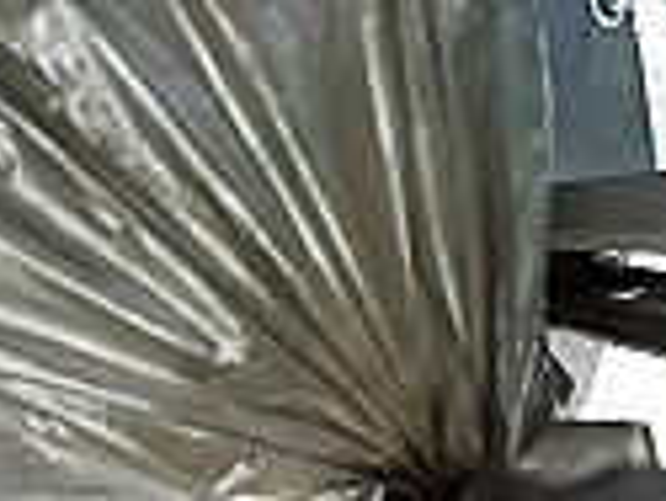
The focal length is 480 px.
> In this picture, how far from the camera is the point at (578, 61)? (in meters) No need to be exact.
Roughly 0.53 m from the viewpoint.
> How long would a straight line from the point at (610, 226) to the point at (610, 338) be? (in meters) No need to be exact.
Looks like 0.06 m.
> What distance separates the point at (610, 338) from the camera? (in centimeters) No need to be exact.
22 cm from the camera.
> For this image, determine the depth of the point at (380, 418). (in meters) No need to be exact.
Somewhere near 0.13 m.
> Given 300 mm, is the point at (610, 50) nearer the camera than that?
nope
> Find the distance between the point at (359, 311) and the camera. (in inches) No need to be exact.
Roughly 5 in.
